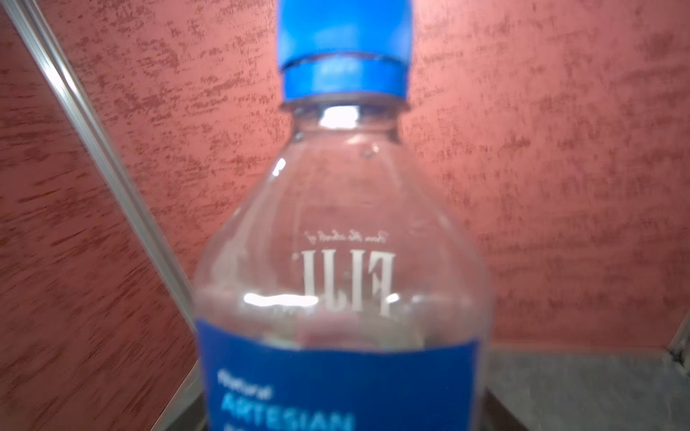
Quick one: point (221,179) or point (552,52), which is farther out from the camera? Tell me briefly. I'd go with point (221,179).
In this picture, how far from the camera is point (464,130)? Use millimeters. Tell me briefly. 401 mm or so.
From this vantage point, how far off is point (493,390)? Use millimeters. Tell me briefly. Somewhere near 508 mm.
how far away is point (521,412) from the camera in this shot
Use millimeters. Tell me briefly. 469 mm.
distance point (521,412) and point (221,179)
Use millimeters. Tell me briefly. Around 751 mm.
